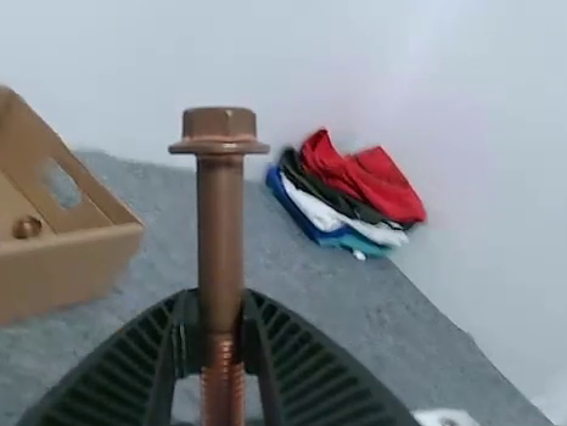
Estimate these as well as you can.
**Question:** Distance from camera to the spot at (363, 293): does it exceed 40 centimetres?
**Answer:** yes

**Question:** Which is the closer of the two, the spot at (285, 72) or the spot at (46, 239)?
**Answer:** the spot at (46, 239)

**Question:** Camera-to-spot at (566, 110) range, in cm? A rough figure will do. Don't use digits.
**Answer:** sixty-four centimetres

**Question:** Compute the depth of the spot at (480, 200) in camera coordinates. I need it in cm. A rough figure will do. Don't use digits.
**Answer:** seventy-one centimetres

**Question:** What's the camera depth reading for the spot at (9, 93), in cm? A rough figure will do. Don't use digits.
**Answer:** forty-four centimetres

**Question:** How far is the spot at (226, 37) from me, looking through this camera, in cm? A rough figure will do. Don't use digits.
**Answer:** fifty-eight centimetres

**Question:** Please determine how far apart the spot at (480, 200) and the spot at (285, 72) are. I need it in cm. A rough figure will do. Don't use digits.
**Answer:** twenty-nine centimetres

